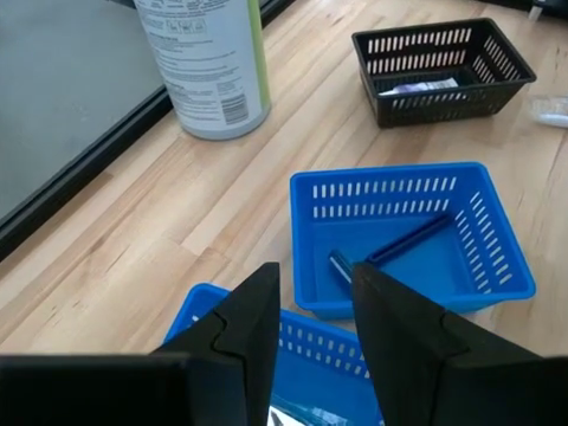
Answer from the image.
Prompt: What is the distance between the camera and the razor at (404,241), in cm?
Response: 32.3

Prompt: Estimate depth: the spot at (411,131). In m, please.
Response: 0.405

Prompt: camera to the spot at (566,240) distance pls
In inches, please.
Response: 12.7

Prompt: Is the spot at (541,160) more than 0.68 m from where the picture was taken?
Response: no

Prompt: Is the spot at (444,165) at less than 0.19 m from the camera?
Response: no

